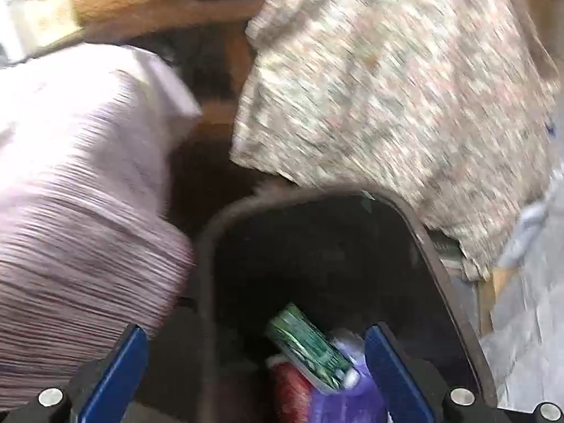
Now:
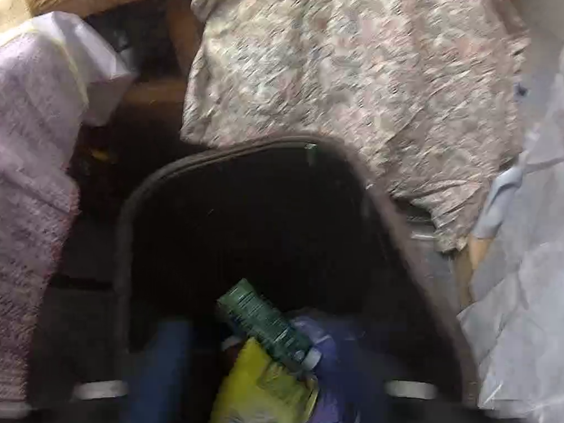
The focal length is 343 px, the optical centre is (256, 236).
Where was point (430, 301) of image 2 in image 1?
[463, 340]
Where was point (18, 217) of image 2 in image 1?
[138, 267]
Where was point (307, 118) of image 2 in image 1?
[352, 152]
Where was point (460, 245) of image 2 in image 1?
[484, 275]
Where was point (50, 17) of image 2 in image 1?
[132, 56]
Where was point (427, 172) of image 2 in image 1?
[459, 206]
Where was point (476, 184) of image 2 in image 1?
[503, 220]
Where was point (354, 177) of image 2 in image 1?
[406, 226]
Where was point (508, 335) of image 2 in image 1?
[522, 364]
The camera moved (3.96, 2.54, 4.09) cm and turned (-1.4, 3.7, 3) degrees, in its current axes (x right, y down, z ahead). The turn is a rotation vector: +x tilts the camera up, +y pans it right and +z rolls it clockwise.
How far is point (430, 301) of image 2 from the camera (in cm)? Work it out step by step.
In image 1: (463, 340)
Lens distortion: too large to triangulate
Depth ≈ 18.4 cm
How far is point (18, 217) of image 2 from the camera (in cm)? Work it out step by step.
In image 1: (138, 267)
Lens distortion: too large to triangulate
Depth ≈ 13.7 cm
